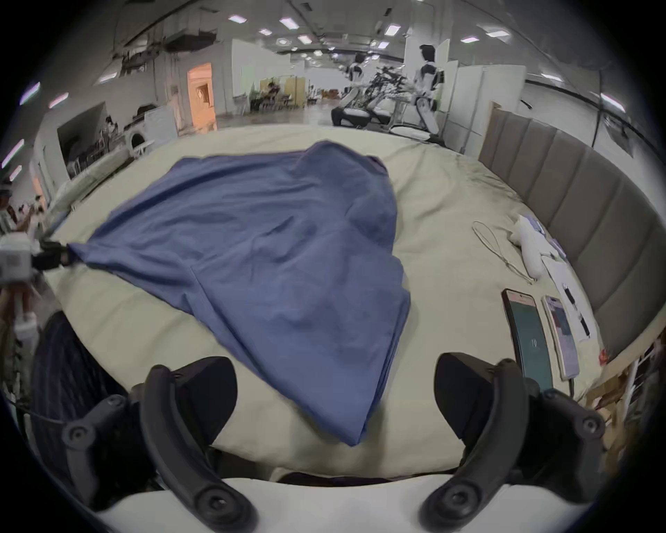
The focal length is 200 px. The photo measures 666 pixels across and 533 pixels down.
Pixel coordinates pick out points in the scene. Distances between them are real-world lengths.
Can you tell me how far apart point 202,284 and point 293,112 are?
221.29 inches

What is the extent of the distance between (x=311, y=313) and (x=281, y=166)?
1.116 ft

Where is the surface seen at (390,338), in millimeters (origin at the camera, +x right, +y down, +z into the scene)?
(49, 62, 159)

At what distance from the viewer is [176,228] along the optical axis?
0.243 m

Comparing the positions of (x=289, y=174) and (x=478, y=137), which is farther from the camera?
(x=478, y=137)

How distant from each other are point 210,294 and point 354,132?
0.741 meters

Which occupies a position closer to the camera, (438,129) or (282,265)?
(282,265)

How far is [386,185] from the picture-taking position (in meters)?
0.308

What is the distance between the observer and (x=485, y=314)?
0.610 feet

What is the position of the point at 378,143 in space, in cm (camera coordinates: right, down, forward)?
(14.7, -39.3, 54.3)

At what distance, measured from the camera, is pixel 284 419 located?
0.401ft

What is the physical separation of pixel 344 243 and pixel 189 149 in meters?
0.811

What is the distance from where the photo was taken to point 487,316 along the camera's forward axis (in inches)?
7.27

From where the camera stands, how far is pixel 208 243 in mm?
227

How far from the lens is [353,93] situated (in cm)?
274.8

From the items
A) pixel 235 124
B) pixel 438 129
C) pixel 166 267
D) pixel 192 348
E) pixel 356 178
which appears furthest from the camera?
pixel 235 124

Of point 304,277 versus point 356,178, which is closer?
point 304,277

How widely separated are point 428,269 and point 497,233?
222mm

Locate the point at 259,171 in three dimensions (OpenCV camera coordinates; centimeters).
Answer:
(-15.3, -19.8, 36.2)

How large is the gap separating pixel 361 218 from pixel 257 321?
183 mm

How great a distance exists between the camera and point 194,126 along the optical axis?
4.186 meters

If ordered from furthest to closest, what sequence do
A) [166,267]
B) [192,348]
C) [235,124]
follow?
[235,124] → [166,267] → [192,348]

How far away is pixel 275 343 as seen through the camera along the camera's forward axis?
15.2cm
